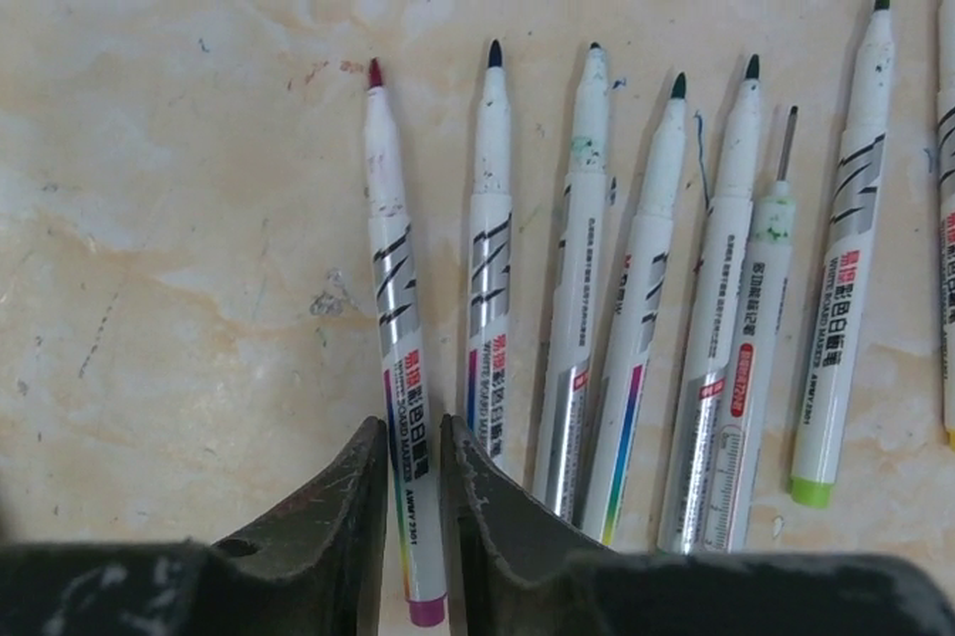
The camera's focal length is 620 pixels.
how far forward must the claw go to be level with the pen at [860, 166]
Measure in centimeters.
5 cm.
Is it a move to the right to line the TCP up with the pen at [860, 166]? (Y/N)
Y
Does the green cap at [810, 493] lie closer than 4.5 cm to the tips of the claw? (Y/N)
N
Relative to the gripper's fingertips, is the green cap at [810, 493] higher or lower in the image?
Lower.
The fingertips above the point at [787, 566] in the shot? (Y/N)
Y.
